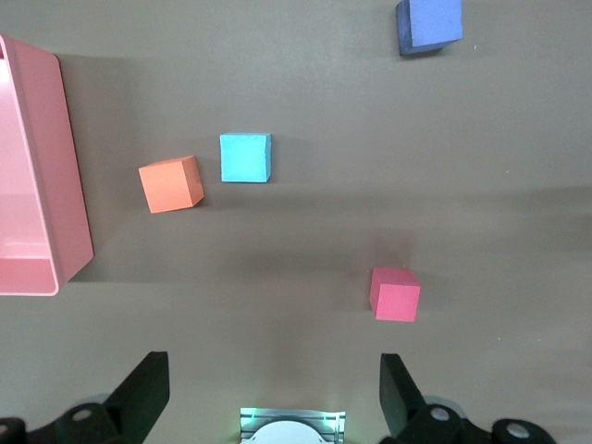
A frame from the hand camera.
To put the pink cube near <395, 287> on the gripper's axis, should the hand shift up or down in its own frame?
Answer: Down
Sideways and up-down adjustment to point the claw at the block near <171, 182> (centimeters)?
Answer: Left: 15.7 cm, then up: 9.2 cm
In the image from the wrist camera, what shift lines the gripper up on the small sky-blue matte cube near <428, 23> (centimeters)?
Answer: Right: 16.0 cm, then up: 27.4 cm
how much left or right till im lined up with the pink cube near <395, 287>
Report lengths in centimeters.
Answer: Right: 14.8 cm
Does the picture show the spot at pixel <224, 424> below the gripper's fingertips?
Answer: Yes
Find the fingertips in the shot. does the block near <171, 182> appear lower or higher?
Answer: Higher
